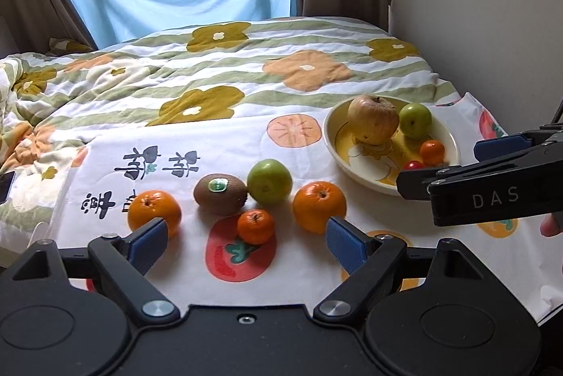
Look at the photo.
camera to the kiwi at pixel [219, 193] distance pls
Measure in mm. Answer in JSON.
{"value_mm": 328}

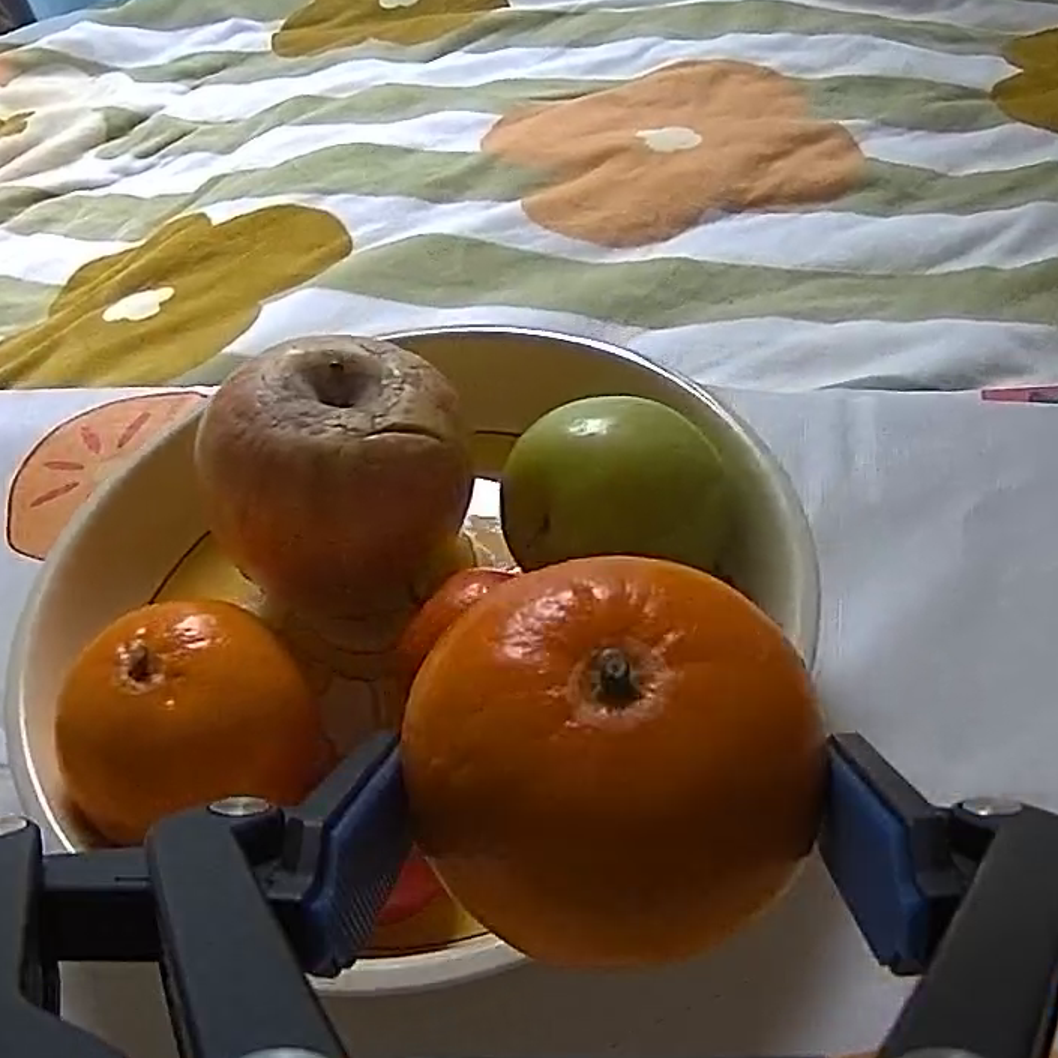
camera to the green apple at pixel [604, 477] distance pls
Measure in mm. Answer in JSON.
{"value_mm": 257}

